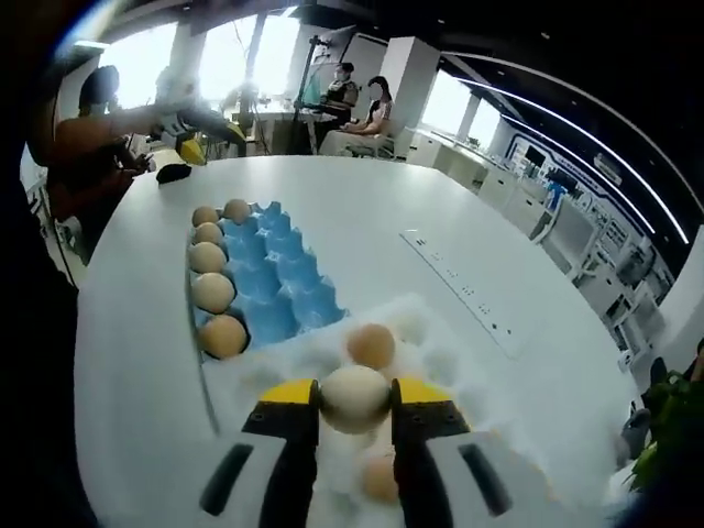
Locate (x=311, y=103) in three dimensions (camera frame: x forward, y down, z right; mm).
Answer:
(1406, -1274, -331)

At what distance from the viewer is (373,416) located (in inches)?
3.61

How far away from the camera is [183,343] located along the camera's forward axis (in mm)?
177

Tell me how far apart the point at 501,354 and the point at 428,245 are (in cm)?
23.6

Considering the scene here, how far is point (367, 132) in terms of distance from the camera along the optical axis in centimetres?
193.6

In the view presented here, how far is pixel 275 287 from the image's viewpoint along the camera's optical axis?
0.749 feet

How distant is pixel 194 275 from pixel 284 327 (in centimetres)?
11.1

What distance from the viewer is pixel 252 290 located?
0.219 meters

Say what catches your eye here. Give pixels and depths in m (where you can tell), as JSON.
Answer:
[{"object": "pale egg", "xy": [354, 396], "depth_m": 0.094}, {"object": "white egg tray", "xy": [468, 363], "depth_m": 0.206}, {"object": "blue egg tray", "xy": [282, 288], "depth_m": 0.216}, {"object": "brown egg", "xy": [372, 344], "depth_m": 0.184}, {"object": "white counter", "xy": [132, 363]}]

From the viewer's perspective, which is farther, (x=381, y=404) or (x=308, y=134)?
(x=308, y=134)

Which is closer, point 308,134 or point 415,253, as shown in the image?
point 415,253

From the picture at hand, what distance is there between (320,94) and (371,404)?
1.917 m

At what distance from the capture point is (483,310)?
32.3 centimetres

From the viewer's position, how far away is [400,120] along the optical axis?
1.880 m

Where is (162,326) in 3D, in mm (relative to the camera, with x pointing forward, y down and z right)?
(180, 59, -208)

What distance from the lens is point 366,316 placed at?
0.732 ft

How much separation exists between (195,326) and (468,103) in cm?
722.1

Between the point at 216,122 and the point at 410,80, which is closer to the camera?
the point at 216,122
